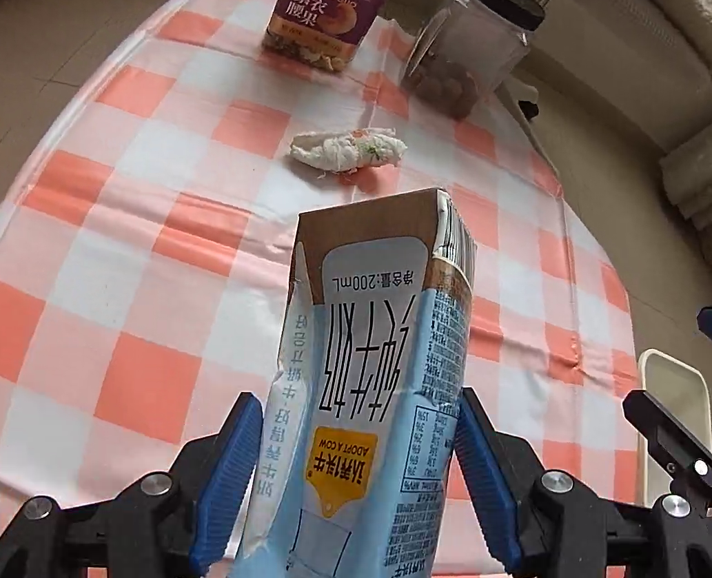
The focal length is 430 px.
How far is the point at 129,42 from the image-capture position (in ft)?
1.054

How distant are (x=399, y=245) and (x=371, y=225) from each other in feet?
0.043

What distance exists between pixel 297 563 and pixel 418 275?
7.8cm

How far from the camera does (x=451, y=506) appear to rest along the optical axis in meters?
0.266

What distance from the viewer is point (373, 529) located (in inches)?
3.31

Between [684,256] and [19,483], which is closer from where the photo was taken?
[19,483]

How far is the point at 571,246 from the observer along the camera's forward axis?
43.0cm

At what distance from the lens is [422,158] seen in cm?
39.1

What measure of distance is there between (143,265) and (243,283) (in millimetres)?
69

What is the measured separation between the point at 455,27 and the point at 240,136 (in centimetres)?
23.1

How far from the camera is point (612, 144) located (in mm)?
1248

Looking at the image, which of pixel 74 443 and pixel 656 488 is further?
pixel 656 488

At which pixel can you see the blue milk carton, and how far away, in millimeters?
[366,427], 96 millimeters

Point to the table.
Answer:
(145, 365)

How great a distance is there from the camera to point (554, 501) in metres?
0.067

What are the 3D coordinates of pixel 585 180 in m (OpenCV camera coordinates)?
(0.642, -0.308, 1.040)

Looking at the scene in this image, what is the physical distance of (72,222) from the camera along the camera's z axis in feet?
0.795

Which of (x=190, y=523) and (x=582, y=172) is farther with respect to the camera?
(x=582, y=172)

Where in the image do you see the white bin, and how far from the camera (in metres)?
(678, 383), 0.481 metres

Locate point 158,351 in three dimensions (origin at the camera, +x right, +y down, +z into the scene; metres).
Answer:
(-0.120, 0.038, 0.237)
